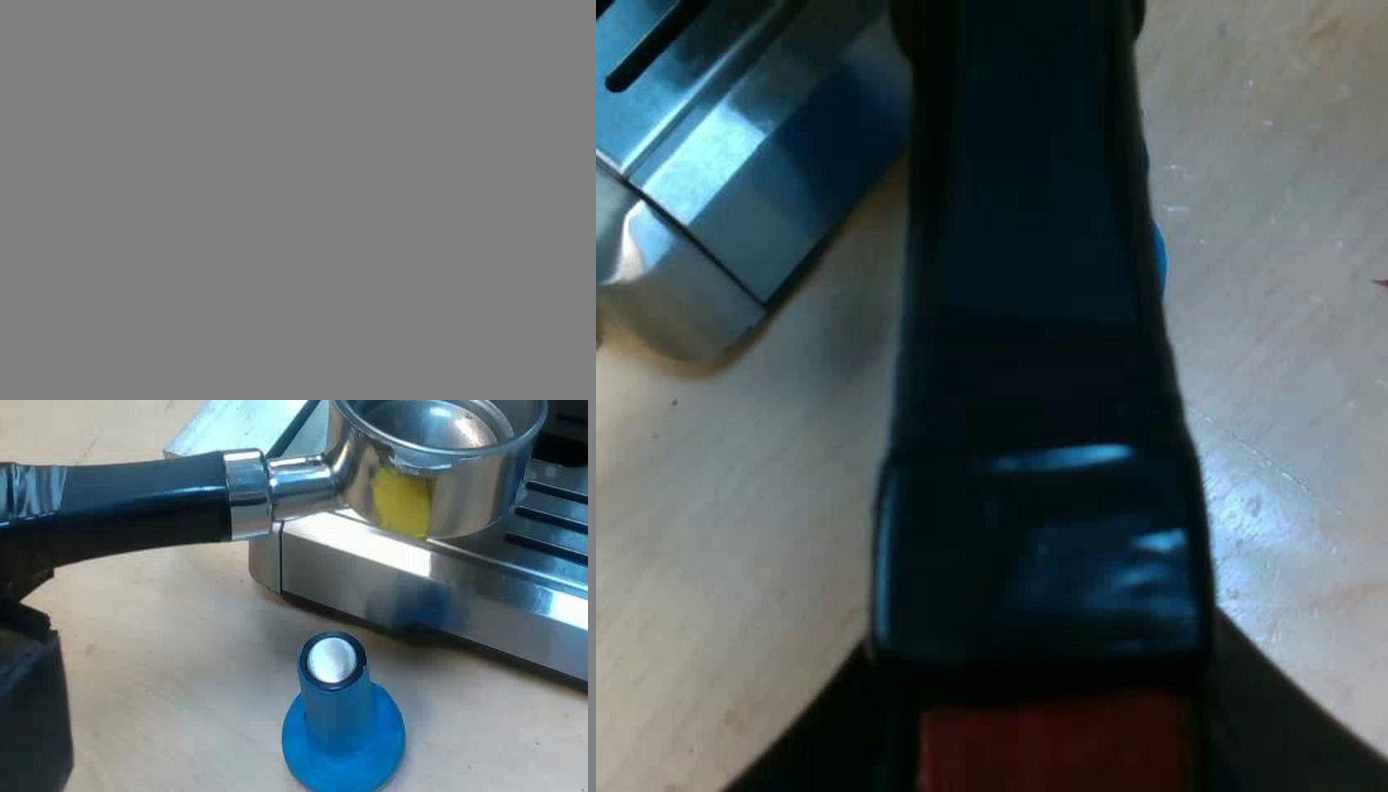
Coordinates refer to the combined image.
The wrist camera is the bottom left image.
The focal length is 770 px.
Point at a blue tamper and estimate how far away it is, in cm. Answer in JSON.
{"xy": [342, 712], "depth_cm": 27.7}
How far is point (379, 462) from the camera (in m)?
0.199
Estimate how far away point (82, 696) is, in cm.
35.2
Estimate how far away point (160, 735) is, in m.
0.335
